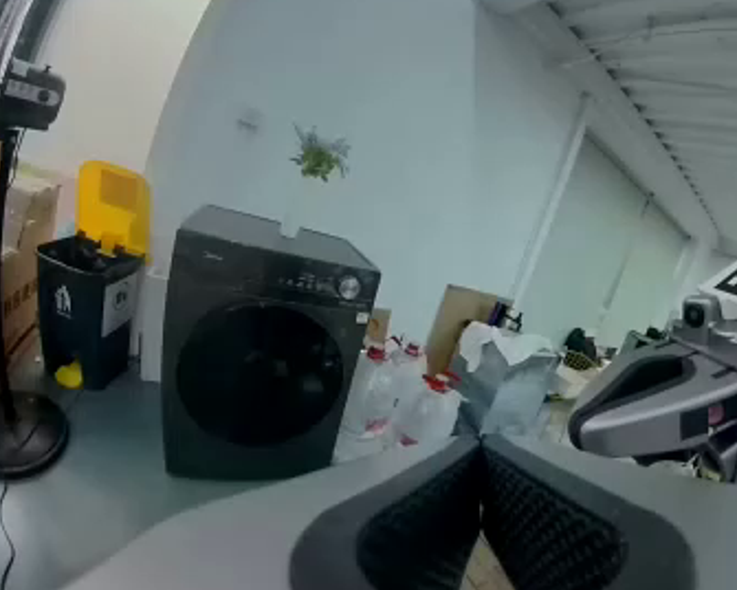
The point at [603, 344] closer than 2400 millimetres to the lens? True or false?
false
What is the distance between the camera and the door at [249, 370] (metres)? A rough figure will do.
about 1.01 metres
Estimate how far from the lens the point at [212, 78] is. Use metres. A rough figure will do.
about 1.30 metres
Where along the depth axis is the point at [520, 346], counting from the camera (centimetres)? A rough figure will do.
about 178 centimetres
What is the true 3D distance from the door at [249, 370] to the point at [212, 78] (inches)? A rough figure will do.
about 48 inches
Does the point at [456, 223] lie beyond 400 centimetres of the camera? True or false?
false
